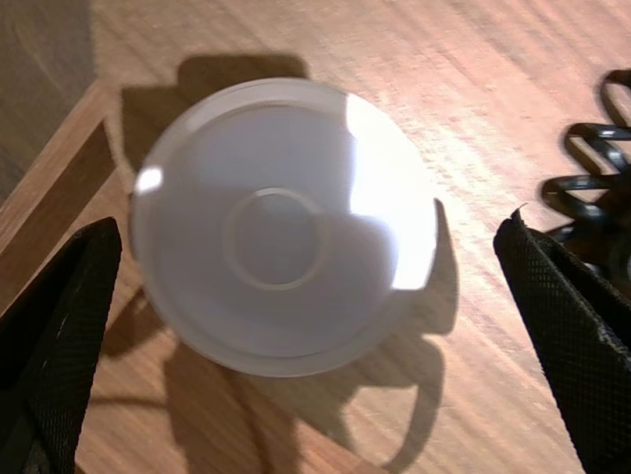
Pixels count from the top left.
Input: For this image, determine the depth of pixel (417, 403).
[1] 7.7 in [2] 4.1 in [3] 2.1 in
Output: 1
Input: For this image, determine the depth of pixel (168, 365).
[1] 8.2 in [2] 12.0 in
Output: 2
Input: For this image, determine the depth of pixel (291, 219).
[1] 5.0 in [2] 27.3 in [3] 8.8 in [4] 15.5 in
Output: 1
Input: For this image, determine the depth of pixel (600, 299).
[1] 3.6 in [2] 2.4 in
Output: 1
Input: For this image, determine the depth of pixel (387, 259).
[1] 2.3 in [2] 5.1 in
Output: 2
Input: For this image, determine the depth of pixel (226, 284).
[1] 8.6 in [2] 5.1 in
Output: 2
